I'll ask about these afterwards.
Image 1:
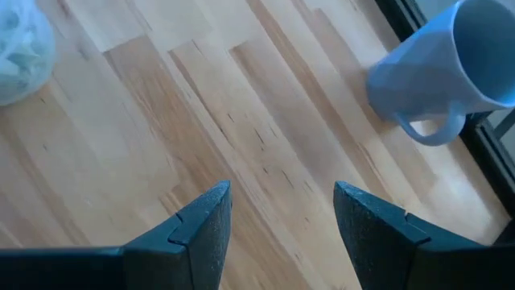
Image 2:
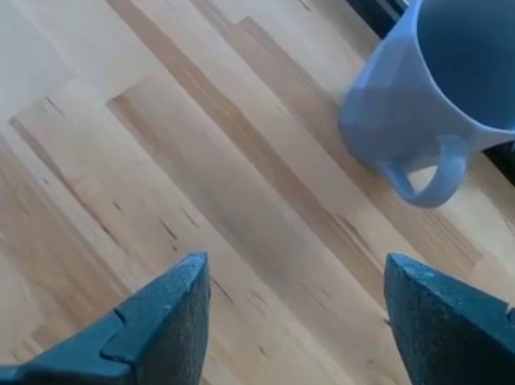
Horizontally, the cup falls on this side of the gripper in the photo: right
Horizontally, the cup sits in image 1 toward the right.
